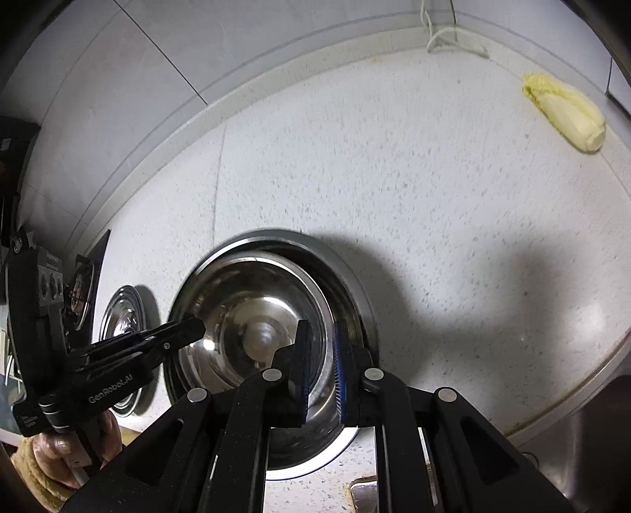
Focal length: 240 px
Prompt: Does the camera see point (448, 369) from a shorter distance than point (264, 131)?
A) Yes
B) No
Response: A

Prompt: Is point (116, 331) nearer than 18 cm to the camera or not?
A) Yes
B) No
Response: B

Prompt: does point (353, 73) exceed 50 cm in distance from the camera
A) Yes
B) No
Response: B

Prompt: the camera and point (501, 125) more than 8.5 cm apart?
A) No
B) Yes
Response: B

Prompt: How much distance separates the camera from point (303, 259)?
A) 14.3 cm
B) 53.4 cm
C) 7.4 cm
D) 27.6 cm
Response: A

